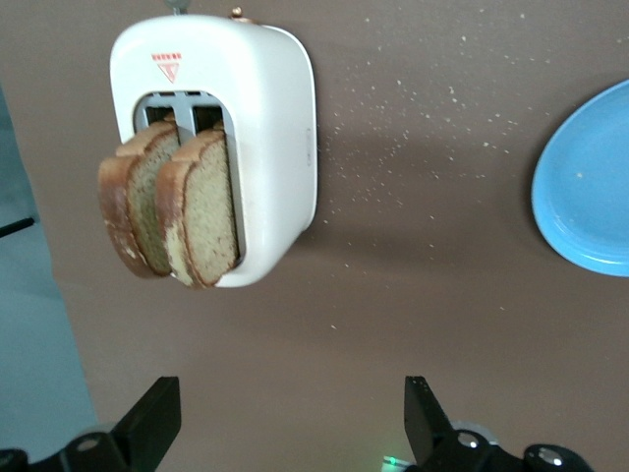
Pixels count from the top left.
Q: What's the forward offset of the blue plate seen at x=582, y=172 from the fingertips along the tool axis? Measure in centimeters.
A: 22.6 cm
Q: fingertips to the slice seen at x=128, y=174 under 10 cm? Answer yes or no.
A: no
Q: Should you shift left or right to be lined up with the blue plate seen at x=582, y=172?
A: right
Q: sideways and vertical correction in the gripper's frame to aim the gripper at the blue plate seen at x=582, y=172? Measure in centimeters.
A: 27.5 cm to the right / 11.1 cm up
